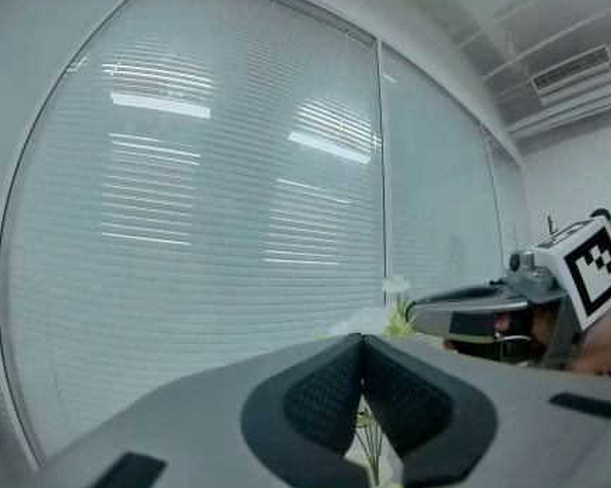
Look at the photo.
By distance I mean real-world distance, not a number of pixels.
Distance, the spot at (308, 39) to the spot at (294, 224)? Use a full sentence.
The distance of the spot at (308, 39) from the spot at (294, 224) is about 777 mm.
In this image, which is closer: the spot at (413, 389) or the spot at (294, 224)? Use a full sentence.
Comparing how far the spot at (413, 389) and the spot at (294, 224) are from the camera, the nearer is the spot at (413, 389).
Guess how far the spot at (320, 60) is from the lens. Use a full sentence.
From the lens, the spot at (320, 60) is about 665 mm away.
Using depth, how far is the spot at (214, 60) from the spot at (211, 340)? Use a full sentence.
Measured point to point, the spot at (214, 60) and the spot at (211, 340) are 783 mm apart.
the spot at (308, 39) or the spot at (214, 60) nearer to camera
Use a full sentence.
Of the spot at (308, 39) and the spot at (214, 60), nearest the camera position is the spot at (214, 60).
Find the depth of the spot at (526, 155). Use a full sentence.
Looking through the camera, the spot at (526, 155) is about 1510 mm away.
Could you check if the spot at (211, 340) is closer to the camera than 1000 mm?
yep
